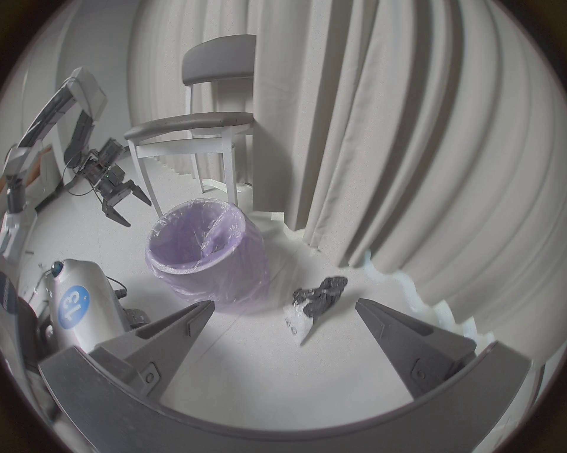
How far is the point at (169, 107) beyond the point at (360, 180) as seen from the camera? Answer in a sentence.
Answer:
Measured from the camera, the point at (169, 107) sits behind the point at (360, 180) by 0.378 metres.
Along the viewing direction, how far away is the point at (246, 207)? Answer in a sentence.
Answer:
Relative to the camera, the point at (246, 207) sits at a depth of 0.777 metres.
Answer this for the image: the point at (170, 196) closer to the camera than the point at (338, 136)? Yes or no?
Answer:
no
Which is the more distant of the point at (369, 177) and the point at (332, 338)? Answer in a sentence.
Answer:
In this photo, of the point at (369, 177) and the point at (332, 338), the more distant one is the point at (332, 338).
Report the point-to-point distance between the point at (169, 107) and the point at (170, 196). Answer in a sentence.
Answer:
From the point at (169, 107) to the point at (170, 196) it is 0.608 metres.
